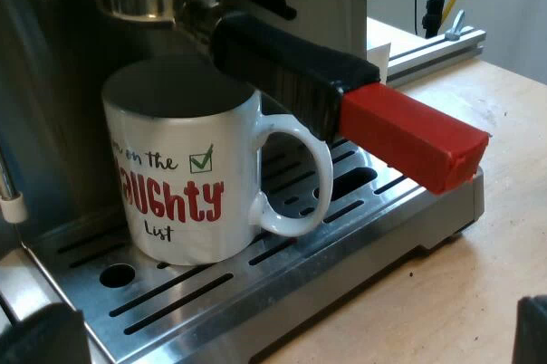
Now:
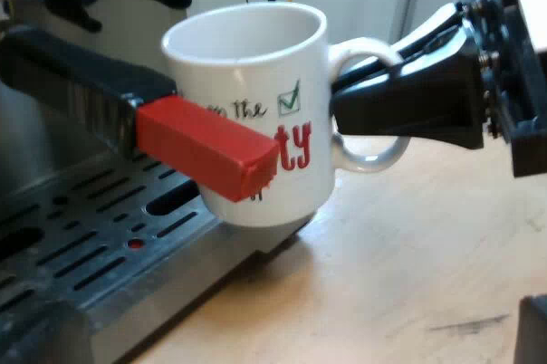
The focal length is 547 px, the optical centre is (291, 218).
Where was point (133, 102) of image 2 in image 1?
[340, 89]
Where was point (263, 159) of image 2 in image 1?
[472, 152]
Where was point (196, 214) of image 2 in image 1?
[362, 202]
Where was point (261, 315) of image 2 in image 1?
[420, 311]
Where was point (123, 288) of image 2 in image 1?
[293, 268]
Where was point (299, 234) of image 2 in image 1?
[462, 232]
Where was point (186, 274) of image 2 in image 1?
[350, 262]
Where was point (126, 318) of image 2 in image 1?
[294, 297]
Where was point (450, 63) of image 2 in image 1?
out of view
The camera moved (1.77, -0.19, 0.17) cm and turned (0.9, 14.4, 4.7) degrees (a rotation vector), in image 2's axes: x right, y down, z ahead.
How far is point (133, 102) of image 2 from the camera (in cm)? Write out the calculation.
Match in image 1: (340, 89)
Lens distortion: small
With the camera's turn undone = (340, 89) rotated by (-0.9, -14.4, -4.7) degrees = (191, 99)
Disparity in x = 191 - 133 = 58 px
Pixels from centre = 191 - 291 = -100 px
Depth = (focal length * move right - pixels from centre * move ahead) / disparity = (547 * 1.77 - (-100) * 0.17) / 58 = (968.19 - (-17)) / 58 = 985.19 / 58 = 17.0 cm
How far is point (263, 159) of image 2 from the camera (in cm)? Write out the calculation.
Match in image 1: (472, 152)
Lens distortion: small
With the camera's turn undone = (472, 152) rotated by (-0.9, -14.4, -4.7) degrees = (323, 155)
Disparity in x = 323 - 263 = 60 px
Pixels from centre = 323 - 291 = 32 px
Depth = (focal length * move right - pixels from centre * move ahead) / disparity = (547 * 1.77 - 32 * 0.17) / 60 = (968.19 - 5.44) / 60 = 962.75 / 60 = 16.0 cm
